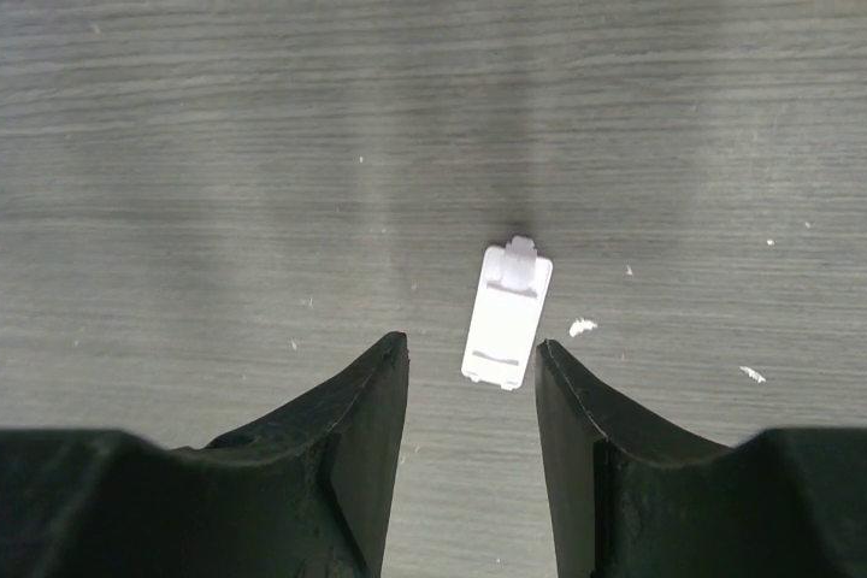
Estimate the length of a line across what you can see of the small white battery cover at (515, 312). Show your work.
Physical span: about 2.4 cm
Edges: (475, 302), (539, 319)
Span in the image = sqrt((539 - 475)^2 + (319 - 302)^2) = 66 px
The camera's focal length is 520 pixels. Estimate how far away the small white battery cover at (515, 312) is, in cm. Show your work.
Distance = focal length * physical span / span in the image = 520 * 2.4 / 66 = 18.9 cm
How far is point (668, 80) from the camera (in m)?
0.151
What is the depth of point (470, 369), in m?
0.204
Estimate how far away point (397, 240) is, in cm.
18.7
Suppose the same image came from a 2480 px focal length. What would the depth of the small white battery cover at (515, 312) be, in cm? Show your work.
Distance = focal length * physical span / span in the image = 2480 * 2.4 / 66 = 90.2 cm
